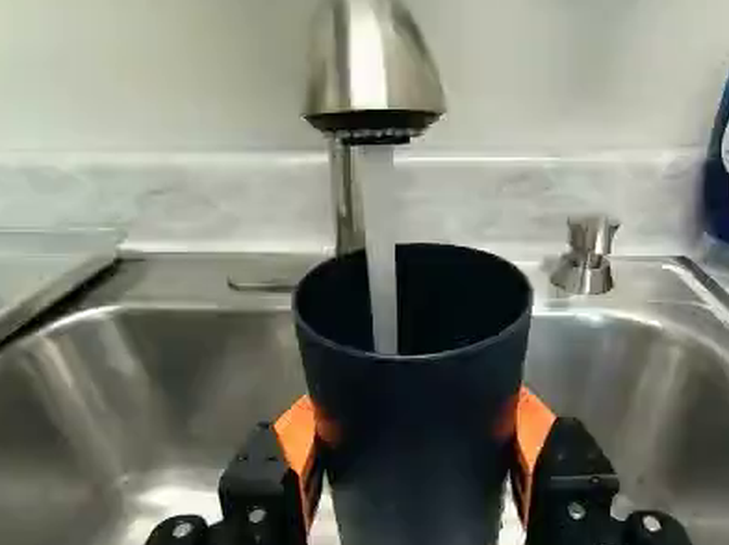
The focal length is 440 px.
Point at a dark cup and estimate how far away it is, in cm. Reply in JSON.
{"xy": [418, 421], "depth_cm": 11.5}
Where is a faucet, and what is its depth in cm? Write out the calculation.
Location: (377, 93)
Opposite edges: (308, 65), (421, 37)
Size in the image = √((421 − 308)² + (65 − 37)²) = 116 px
Actual size ≈ 4.0 cm
Depth = focal length × actual size ÷ size in the image = 440 × 4.0 ÷ 116 = 15.2 cm
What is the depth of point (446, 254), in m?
0.173
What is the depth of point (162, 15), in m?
0.396
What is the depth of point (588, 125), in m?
0.430
